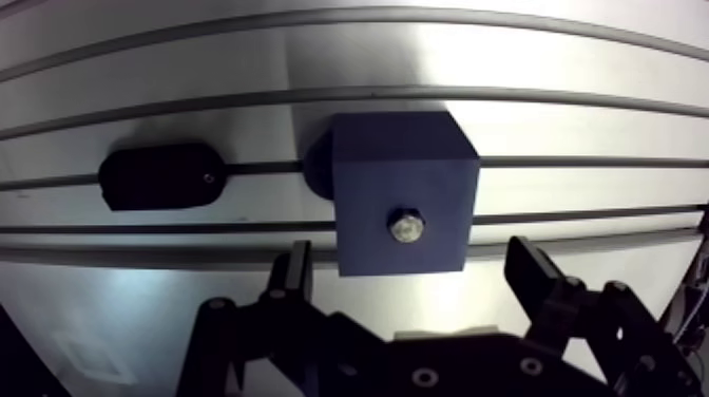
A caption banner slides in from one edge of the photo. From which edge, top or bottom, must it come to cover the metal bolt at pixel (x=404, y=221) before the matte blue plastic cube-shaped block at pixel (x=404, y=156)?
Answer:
bottom
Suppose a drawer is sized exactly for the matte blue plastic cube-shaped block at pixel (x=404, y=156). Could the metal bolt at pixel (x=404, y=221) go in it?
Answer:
yes
